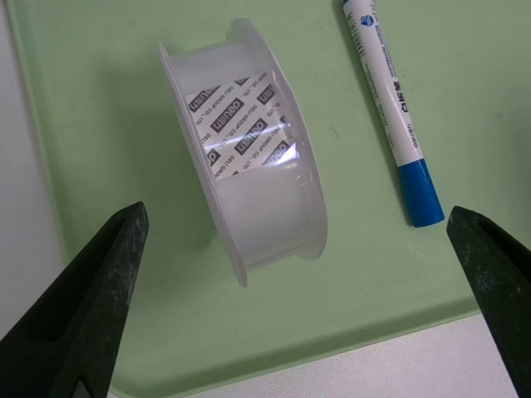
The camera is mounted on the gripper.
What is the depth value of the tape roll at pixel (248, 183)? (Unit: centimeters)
13.2
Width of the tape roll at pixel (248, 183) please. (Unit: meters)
0.039
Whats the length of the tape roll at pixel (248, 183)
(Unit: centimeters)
8.1
